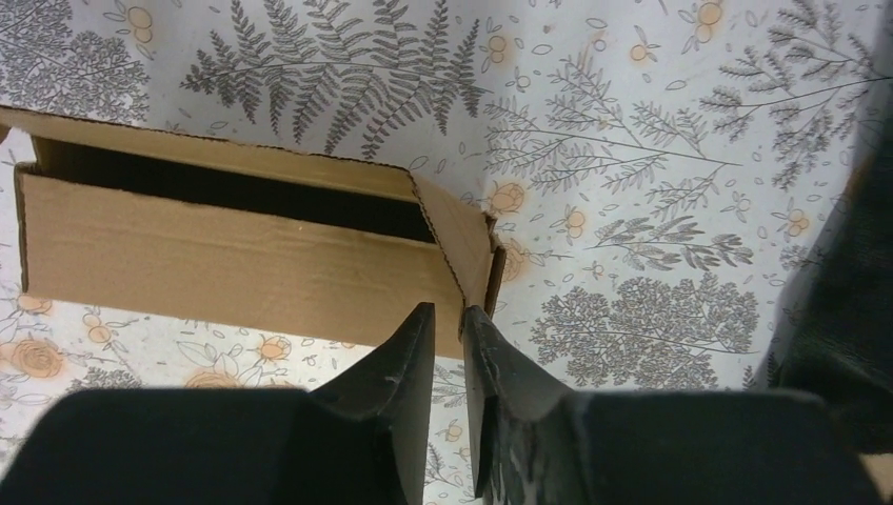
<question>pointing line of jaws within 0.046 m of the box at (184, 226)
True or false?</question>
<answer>False.</answer>
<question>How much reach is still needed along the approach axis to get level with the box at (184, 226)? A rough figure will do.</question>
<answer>0.03 m.</answer>
